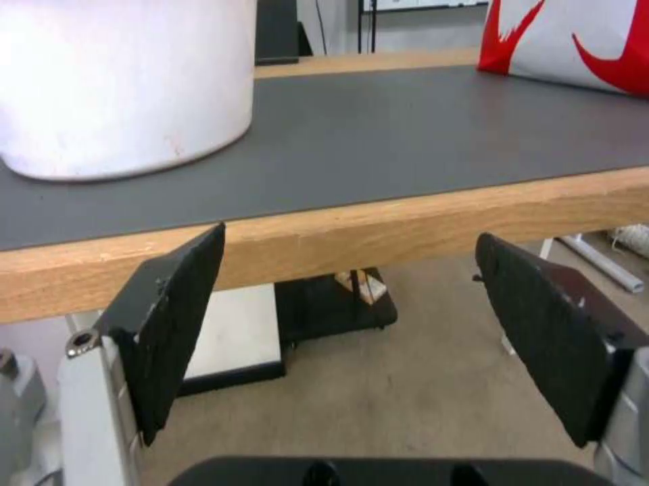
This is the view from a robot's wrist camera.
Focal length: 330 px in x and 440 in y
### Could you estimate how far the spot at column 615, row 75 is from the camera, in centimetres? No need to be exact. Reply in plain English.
Looking through the camera, the spot at column 615, row 75 is about 37 centimetres away.

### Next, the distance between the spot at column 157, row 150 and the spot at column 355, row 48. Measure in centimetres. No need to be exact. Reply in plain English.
The distance from the spot at column 157, row 150 to the spot at column 355, row 48 is 308 centimetres.

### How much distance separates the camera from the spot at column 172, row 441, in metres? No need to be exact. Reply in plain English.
From the lens, the spot at column 172, row 441 is about 0.99 metres away.

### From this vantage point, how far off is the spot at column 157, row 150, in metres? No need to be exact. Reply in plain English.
Seen from the camera, the spot at column 157, row 150 lies at a depth of 0.24 metres.

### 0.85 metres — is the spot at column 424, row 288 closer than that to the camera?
no

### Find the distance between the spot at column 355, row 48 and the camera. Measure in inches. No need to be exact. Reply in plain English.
The spot at column 355, row 48 sits 118 inches from the camera.

